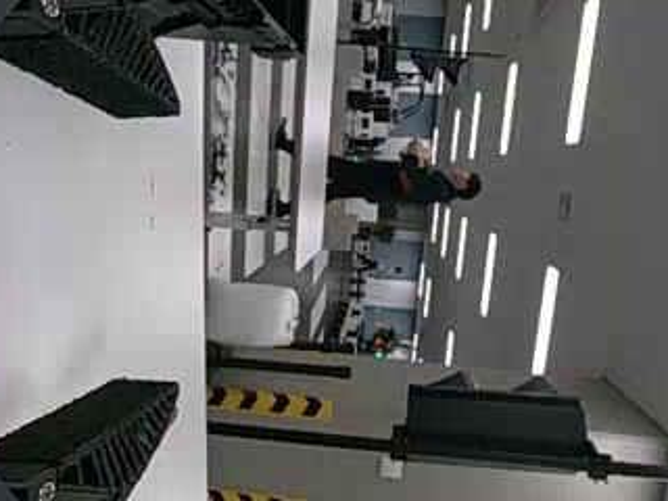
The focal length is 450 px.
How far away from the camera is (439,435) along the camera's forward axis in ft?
5.953

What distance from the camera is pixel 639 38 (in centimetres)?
312.2

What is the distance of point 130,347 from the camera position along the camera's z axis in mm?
469

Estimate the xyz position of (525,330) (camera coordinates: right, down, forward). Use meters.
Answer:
(2.107, 0.887, 4.914)

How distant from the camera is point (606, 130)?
11.413 ft

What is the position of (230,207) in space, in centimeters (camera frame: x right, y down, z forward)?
(-67.7, -28.3, 300.3)

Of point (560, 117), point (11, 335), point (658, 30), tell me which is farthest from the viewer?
point (560, 117)

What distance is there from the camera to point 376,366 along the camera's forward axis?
10.031ft

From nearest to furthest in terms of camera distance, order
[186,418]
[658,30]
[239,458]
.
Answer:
[186,418] < [239,458] < [658,30]

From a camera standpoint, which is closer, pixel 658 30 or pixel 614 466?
pixel 614 466

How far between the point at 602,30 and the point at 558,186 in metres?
1.399

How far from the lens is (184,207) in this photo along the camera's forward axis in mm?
564

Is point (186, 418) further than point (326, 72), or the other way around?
point (326, 72)

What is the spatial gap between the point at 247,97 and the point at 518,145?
13.145ft

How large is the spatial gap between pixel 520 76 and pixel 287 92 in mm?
3521

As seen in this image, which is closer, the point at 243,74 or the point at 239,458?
the point at 239,458

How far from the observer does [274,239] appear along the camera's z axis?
4315 mm

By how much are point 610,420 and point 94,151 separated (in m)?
3.076

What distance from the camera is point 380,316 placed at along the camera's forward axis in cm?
1029.3

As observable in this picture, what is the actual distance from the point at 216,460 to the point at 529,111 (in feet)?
16.870

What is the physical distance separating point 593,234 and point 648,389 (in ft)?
4.367

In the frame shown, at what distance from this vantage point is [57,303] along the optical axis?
0.355m

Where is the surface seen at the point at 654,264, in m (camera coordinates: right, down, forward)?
(1.989, 0.084, 2.722)
